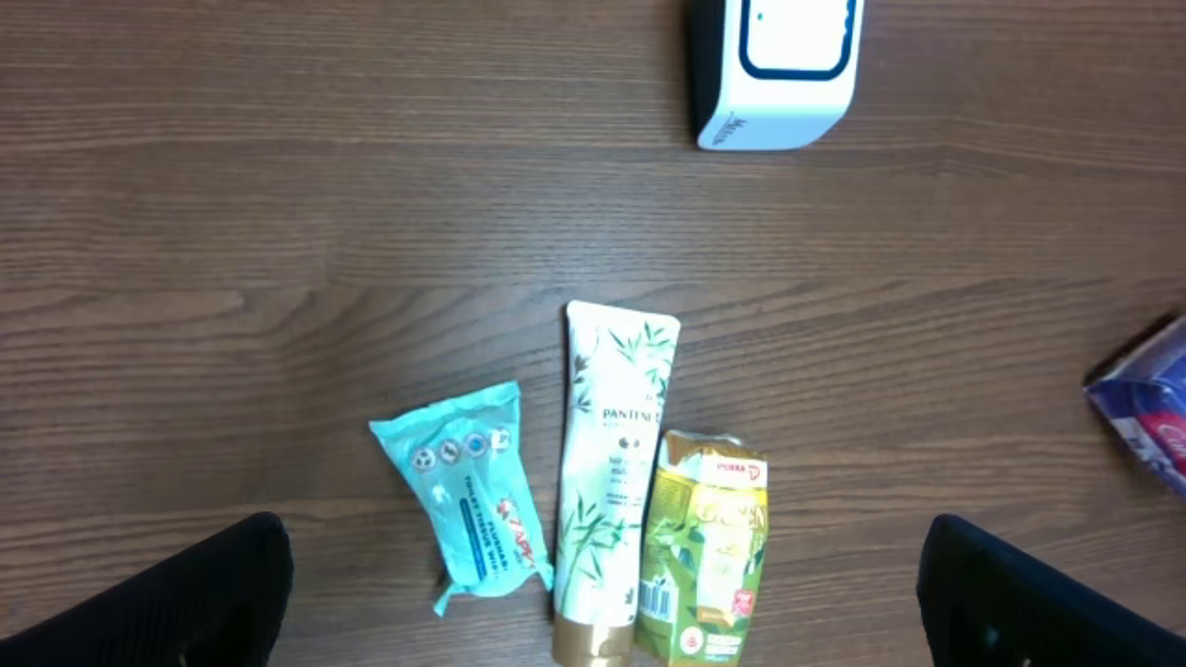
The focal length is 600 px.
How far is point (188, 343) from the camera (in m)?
0.341
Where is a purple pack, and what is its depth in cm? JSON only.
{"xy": [1138, 390], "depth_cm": 43.7}
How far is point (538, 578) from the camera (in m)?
0.379
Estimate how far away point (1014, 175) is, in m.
0.467
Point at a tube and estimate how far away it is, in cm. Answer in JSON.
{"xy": [619, 339], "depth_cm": 37.4}
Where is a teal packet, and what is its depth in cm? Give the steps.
Pixel: (451, 443)
Endpoints: (442, 400), (498, 595)
Span in pixels = √((498 - 442)² + (595 - 400)²) = 203 px
Actual span ≈ 11.5 cm
Distance from the camera = focal length · actual span / span in pixels = 600 · 11.5 / 203 = 34.0 cm
